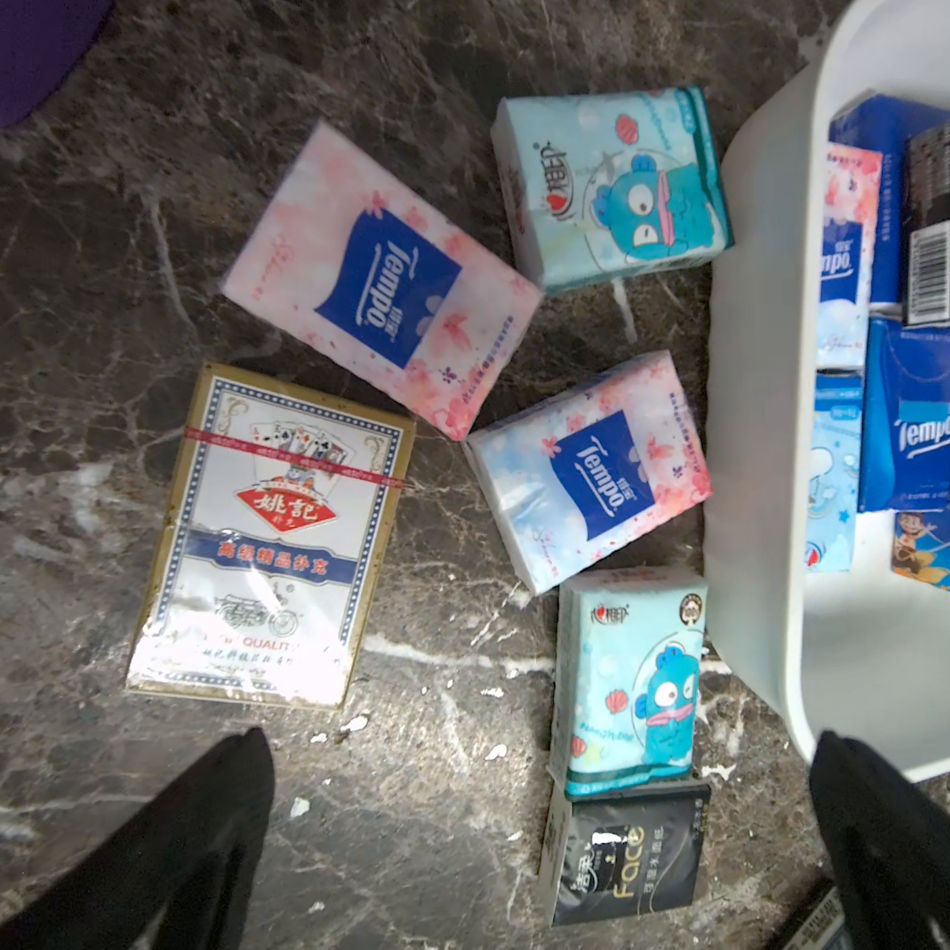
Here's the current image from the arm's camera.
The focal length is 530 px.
[request] Along its longest axis, how long is the card deck?
[reply] about 8.6 cm
[request] Estimate depth: the teal pack.
[reply] about 18.5 cm
